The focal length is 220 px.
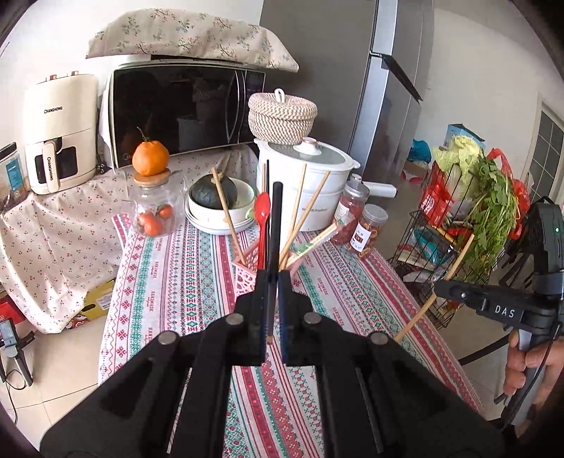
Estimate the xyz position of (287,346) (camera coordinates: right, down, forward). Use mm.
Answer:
(5, 43, 65)

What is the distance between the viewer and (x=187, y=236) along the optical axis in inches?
17.31

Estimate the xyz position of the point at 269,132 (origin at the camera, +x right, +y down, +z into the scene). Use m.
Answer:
(-0.006, -0.200, 0.460)

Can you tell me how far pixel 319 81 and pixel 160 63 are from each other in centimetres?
51.2

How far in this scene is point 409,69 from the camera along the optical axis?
56.2 centimetres

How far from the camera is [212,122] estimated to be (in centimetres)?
54.1

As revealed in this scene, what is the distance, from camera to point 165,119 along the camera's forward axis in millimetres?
438

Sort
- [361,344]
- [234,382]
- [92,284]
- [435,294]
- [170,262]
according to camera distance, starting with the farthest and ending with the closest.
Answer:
[92,284] > [170,262] > [234,382] > [435,294] > [361,344]

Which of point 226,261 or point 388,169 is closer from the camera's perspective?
point 226,261

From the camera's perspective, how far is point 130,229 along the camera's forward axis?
42.7 cm

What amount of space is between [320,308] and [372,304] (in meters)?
0.110

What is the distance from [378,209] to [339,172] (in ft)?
0.394

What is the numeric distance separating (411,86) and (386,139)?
35.2 centimetres

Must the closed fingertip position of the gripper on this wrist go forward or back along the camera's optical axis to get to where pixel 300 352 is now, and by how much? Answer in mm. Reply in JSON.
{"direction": "back", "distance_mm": 68}

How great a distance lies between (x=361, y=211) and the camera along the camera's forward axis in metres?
0.442

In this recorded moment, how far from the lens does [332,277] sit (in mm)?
411

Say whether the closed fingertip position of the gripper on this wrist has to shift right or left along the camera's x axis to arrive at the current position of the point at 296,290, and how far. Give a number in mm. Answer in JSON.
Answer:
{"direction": "right", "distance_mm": 45}

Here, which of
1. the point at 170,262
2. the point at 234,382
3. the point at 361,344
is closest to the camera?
the point at 361,344

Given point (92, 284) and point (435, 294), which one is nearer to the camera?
point (435, 294)

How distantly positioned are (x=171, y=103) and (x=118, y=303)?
44.5cm

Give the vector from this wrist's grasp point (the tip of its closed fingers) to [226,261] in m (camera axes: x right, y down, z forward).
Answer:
(-0.089, 0.041, 0.276)

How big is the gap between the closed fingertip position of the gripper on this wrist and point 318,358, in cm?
7.2

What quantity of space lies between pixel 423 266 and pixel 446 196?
20.9 centimetres

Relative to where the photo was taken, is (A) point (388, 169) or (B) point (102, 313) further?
(A) point (388, 169)

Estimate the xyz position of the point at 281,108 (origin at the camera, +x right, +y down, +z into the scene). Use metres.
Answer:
(0.018, -0.236, 0.408)

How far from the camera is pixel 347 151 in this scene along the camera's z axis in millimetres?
649

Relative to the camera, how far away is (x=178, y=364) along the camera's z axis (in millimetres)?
56
